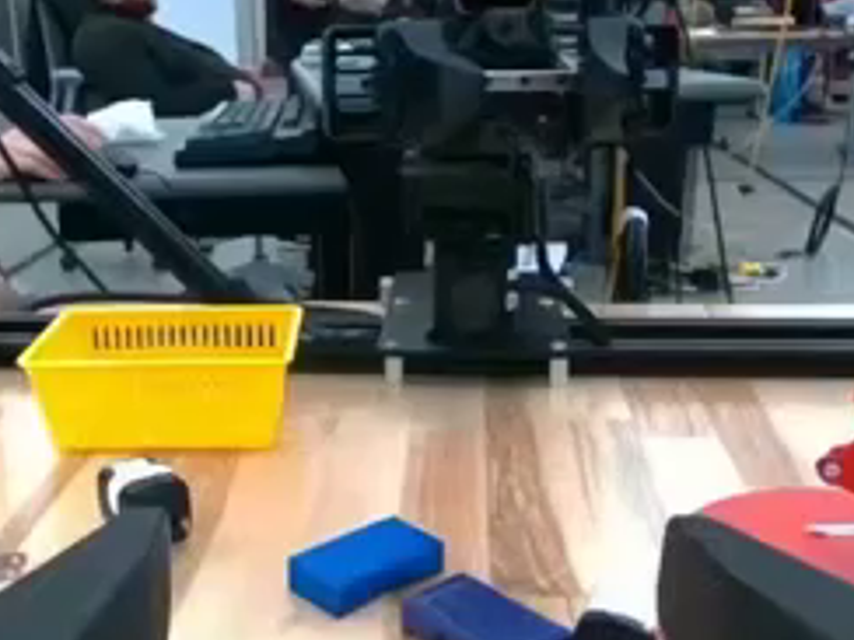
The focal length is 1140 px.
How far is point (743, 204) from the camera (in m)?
4.229
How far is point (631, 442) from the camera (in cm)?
64.5
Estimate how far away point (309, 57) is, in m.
0.577
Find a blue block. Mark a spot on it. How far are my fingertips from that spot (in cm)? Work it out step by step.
Where the fingertips would meet: at (424, 563), depth ≈ 10.9 cm
Blue block: at (376, 557), depth ≈ 49.1 cm
Forward = object depth - fingertip depth = 49.1 - 10.9 = 38.2 cm
Right of the fingertips ≈ 1.6 cm
Down from the fingertips ≈ 6.2 cm
Distance = √(forward² + right² + down²) = √(38.2² + 1.6² + 6.2²) = 38.7 cm
